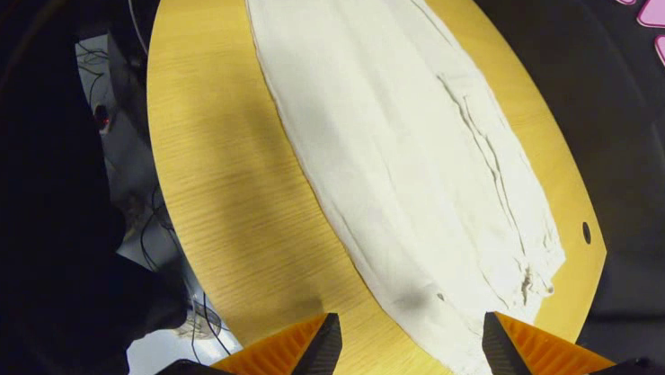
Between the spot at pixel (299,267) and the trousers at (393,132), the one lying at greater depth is the trousers at (393,132).
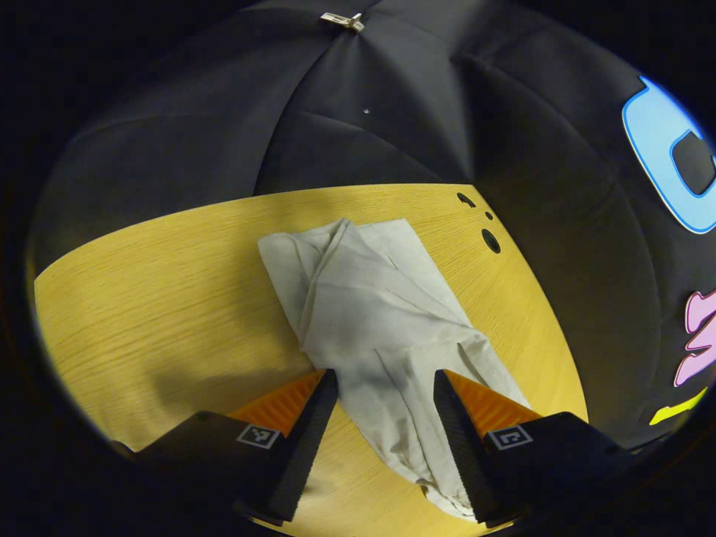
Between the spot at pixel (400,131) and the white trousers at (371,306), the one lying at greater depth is the spot at pixel (400,131).
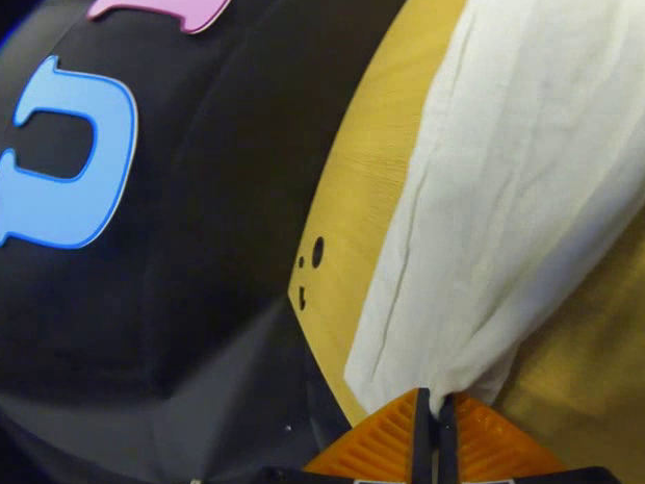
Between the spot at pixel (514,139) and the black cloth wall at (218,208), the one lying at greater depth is the black cloth wall at (218,208).
